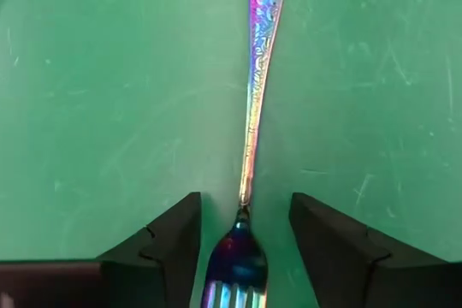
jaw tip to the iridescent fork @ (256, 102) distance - 0.040 m
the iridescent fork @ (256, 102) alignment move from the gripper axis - 0.003 m right, 0.039 m up
